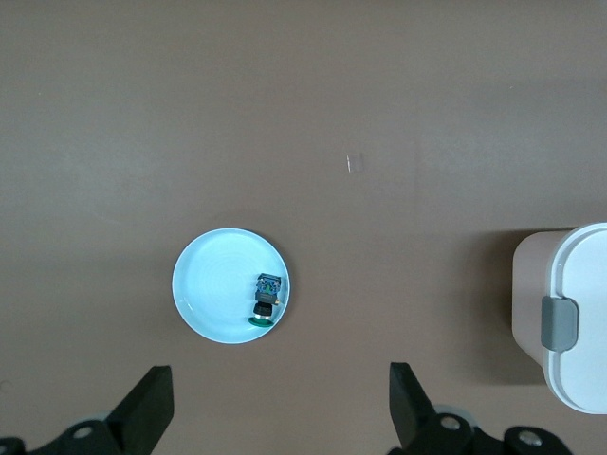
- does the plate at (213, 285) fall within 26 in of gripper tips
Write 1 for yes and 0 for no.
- 1
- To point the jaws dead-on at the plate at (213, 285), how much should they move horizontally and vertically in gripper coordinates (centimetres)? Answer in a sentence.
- To center the plate at (213, 285) on the tool axis, the gripper moves 14 cm left and 6 cm down.
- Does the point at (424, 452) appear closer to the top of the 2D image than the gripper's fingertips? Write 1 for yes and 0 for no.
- 0.
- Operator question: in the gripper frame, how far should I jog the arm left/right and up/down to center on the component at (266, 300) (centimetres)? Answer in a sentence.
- To center the component at (266, 300) on the tool axis, the gripper moves 5 cm left and 8 cm down.
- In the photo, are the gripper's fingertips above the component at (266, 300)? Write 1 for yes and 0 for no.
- 0.
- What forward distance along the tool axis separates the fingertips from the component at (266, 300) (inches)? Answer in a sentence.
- For the fingertips to be even with the component at (266, 300), the arm must advance 15 in.
